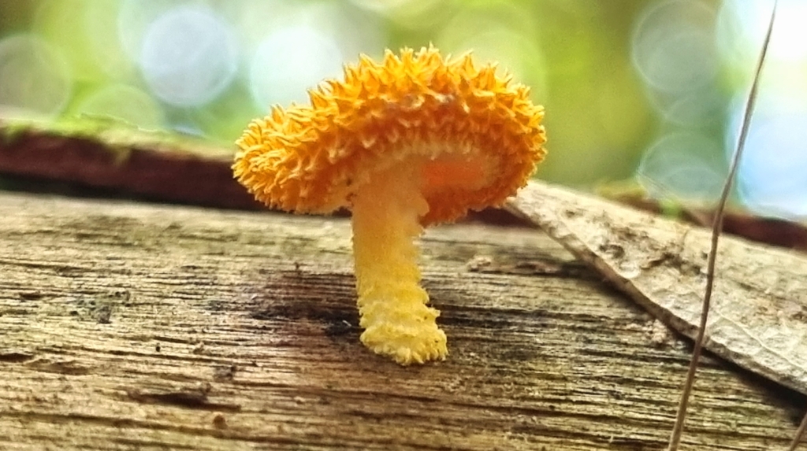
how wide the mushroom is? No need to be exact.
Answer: About 2cm.
